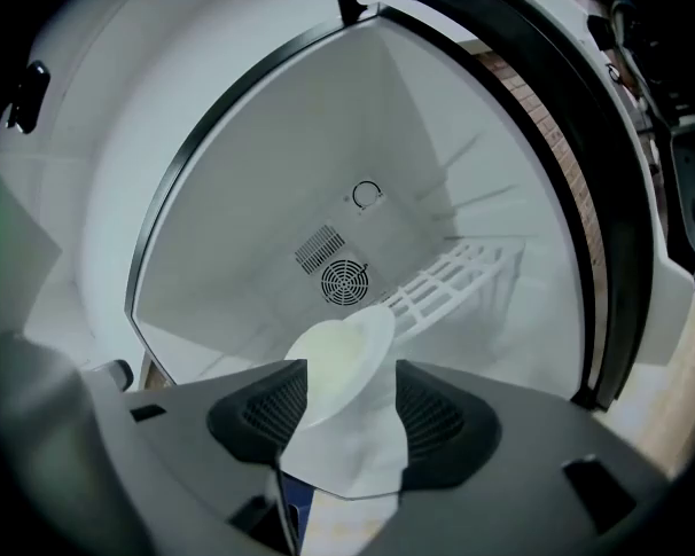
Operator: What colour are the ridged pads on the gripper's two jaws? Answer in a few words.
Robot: Black or very dark grey
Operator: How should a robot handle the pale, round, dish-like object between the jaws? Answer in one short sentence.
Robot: Grip it gently by the rim and keep it from knocking against the walls.
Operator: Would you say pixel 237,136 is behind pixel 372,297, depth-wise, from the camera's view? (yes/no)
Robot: no
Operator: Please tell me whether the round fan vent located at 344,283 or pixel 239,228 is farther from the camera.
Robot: the round fan vent located at 344,283
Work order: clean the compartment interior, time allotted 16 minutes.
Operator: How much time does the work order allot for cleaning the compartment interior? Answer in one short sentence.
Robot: The work order allots 16 minutes.
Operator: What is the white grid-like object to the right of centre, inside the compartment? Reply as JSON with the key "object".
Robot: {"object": "rack"}
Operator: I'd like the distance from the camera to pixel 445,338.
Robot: 26.4 centimeters
